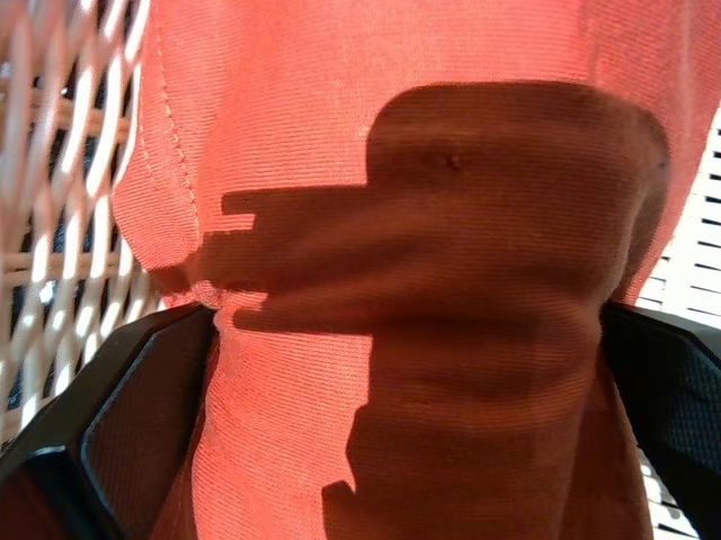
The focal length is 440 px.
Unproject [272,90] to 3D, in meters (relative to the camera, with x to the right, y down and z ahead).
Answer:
(-0.017, -0.037, 0.088)

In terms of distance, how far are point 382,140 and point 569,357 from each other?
5.5 centimetres

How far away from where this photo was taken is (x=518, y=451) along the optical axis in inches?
3.23

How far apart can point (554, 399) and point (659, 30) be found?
0.233 ft

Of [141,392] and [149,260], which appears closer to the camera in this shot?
[141,392]

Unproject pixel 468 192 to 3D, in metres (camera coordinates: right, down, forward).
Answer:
(0.020, -0.015, 0.080)

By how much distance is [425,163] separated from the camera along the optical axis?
0.265 feet

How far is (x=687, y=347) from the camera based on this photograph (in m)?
0.084

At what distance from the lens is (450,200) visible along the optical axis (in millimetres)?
81

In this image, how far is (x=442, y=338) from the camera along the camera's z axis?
83 millimetres

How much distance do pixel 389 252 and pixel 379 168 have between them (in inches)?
0.63

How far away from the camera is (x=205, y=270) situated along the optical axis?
9.8 centimetres

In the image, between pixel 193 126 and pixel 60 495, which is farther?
pixel 193 126

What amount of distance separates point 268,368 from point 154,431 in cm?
2.4

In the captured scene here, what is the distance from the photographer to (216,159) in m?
0.094

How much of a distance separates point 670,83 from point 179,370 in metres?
0.114

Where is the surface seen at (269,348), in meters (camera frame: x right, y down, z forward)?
(-0.018, 0.015, 0.090)

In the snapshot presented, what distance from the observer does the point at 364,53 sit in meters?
0.082

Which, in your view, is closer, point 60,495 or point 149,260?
point 60,495

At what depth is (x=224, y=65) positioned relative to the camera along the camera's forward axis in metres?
0.093
